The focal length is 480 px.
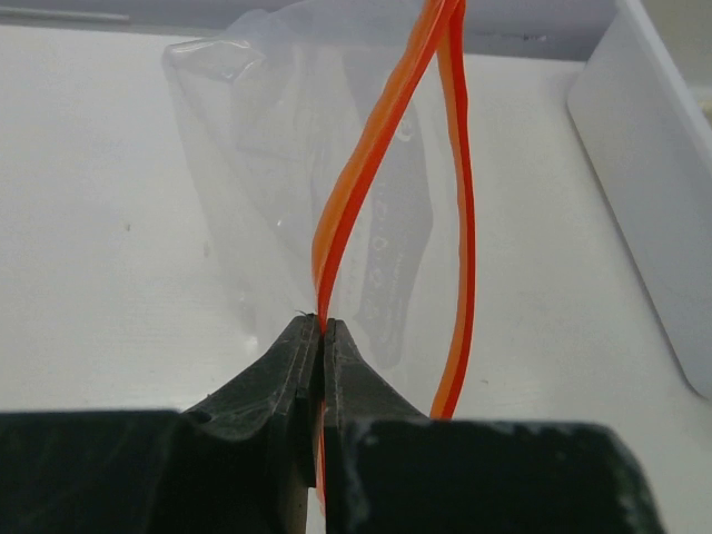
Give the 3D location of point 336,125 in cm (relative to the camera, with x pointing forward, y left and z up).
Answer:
(49.1, 2.0, 14.4)

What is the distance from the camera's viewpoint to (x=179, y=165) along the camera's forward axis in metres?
0.460

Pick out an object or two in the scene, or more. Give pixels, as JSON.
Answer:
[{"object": "red-orange zipper", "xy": [366, 156]}]

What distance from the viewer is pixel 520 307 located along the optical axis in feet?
1.504

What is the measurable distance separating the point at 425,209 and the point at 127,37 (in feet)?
1.223

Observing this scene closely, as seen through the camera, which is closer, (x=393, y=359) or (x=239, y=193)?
(x=393, y=359)

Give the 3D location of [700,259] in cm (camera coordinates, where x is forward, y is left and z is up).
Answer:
(41.2, -28.9, 0.6)

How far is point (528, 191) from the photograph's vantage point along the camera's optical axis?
518 mm

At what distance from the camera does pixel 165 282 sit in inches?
16.15

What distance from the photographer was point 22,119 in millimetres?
451

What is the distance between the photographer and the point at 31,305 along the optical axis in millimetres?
383

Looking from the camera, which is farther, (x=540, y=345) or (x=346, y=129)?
(x=346, y=129)

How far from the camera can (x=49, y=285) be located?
39.2 cm

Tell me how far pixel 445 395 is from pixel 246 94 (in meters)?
0.359

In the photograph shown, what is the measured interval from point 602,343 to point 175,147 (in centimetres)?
45.0

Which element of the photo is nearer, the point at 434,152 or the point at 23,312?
the point at 23,312

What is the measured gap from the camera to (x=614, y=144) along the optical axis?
496 millimetres

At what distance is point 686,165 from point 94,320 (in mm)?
507
